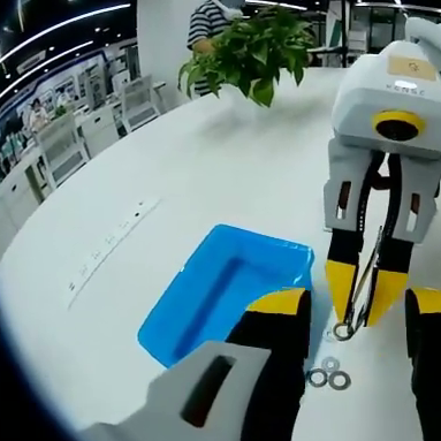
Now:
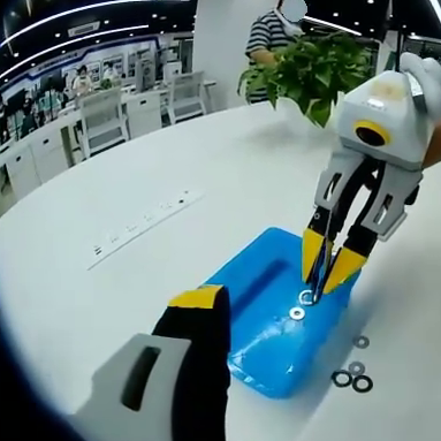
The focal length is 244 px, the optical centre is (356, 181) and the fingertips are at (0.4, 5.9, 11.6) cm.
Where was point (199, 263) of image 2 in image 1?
[161, 275]
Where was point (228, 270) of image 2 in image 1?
[182, 278]
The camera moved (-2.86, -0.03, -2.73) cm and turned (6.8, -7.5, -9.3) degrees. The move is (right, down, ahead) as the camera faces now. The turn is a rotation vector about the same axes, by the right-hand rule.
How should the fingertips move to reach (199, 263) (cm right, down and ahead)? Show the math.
Same point in image 1: (161, 275)
Lens distortion: too large to triangulate
Depth by eye: about 26.5 cm
Right of the camera: about -21.0 cm
Down from the camera: about 11.0 cm
Offset = (right, down, depth) - fingertips = (-21.0, 11.0, 26.5) - (0.4, 5.9, 11.6) = (-21.4, 5.1, 14.9) cm
Would closing now pinch that exact spot? no
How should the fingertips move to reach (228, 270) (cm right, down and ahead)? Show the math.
Same point in image 1: (182, 278)
Lens distortion: too large to triangulate
Depth by eye: about 21.4 cm
Right of the camera: about -13.1 cm
Down from the camera: about 9.1 cm
Offset = (right, down, depth) - fingertips = (-13.1, 9.1, 21.4) - (0.4, 5.9, 11.6) = (-13.5, 3.2, 9.8) cm
Would closing now pinch that exact spot? no
